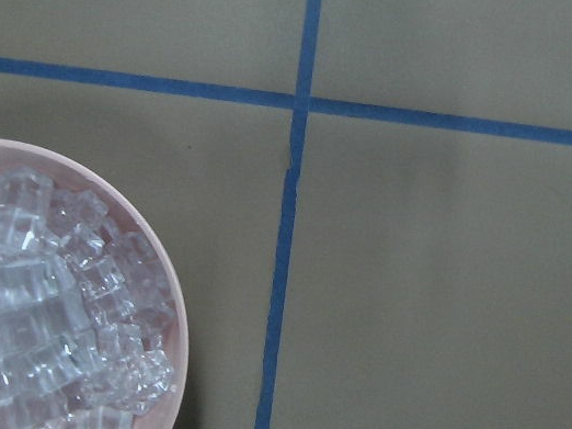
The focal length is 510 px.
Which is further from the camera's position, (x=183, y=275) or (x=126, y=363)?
(x=183, y=275)

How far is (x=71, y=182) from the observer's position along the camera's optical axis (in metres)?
0.290

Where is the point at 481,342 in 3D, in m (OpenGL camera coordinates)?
(0.136, -0.089, -0.347)

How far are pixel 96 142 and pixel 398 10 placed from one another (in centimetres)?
22.4

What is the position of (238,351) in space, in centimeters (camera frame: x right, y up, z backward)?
(-3.3, -9.4, -34.5)

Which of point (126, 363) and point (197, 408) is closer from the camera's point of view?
point (126, 363)

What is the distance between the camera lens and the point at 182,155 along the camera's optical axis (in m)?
0.347

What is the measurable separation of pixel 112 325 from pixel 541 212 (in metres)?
0.291

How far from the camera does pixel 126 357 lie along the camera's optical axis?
29.2cm

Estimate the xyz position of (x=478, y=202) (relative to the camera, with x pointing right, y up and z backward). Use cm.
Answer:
(13.3, 0.8, -34.8)

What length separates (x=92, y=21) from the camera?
0.348 m

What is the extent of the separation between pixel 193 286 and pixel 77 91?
153 mm

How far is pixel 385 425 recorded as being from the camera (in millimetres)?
345

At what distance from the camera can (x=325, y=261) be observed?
347 millimetres

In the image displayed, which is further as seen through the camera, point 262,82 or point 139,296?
point 262,82

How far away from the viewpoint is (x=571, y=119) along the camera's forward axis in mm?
350

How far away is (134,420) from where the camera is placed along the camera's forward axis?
293mm

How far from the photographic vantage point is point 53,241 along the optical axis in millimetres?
289

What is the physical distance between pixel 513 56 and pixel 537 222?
0.380ft

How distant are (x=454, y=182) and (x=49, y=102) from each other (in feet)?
0.921

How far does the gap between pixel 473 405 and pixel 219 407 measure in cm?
17.6
